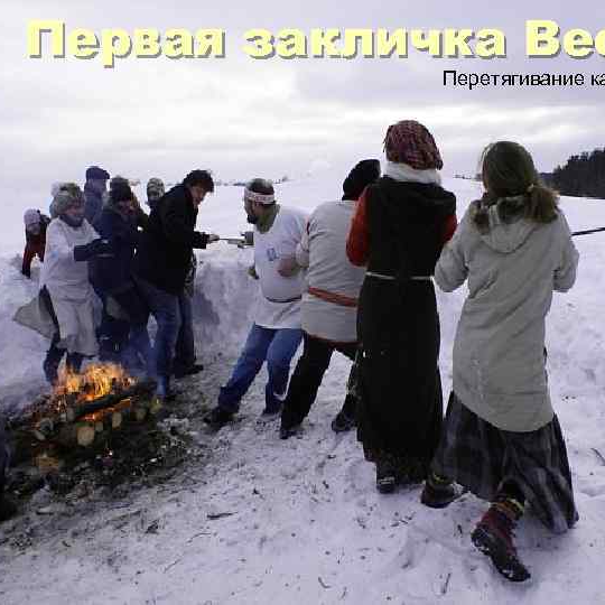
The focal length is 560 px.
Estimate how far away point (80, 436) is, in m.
4.535
